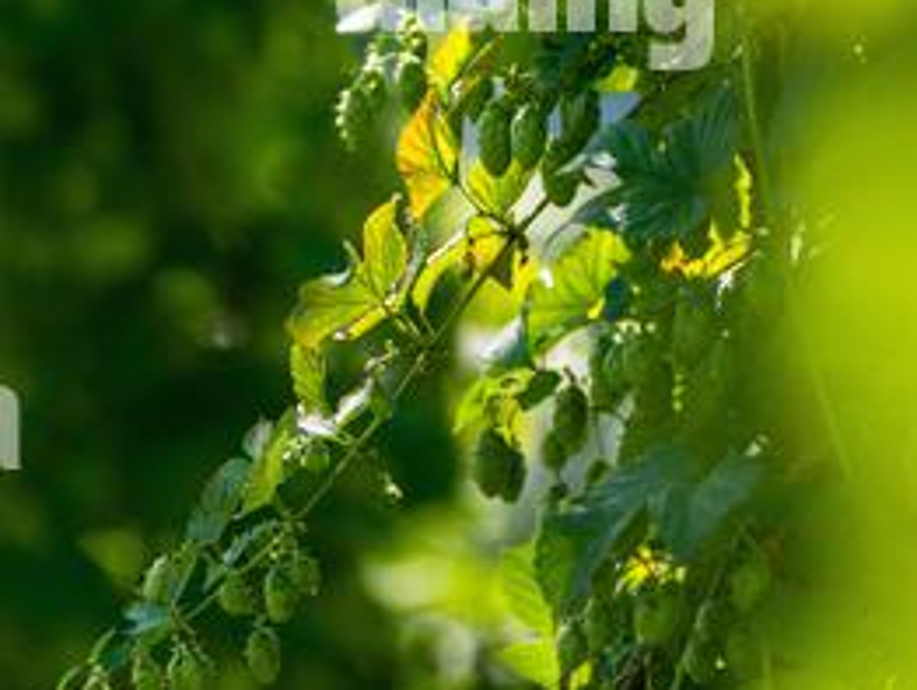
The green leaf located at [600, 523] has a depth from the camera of 177 cm.
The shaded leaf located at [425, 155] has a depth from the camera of 202 cm.
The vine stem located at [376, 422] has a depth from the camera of 195 cm.
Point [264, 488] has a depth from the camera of 195 cm.
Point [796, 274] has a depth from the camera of 176 cm.
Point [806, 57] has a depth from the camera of 185 cm.
